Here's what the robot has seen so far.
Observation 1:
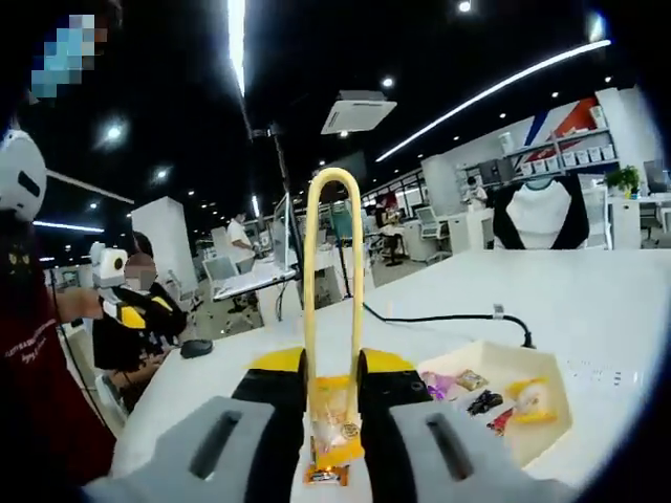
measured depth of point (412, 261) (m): 4.11
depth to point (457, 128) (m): 3.96
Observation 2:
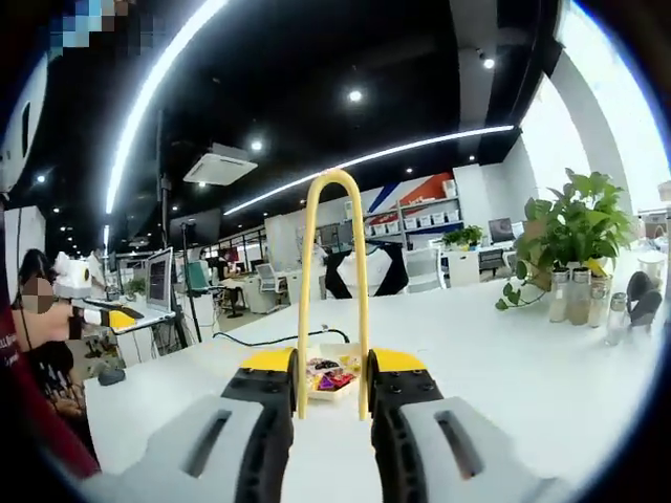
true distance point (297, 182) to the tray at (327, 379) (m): 4.28
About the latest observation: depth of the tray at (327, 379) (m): 0.34
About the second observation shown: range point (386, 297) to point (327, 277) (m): 0.40
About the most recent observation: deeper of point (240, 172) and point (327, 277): point (240, 172)
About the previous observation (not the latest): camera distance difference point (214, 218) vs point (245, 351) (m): 4.52
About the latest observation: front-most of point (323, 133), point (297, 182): point (323, 133)
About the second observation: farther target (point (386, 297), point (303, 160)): point (303, 160)
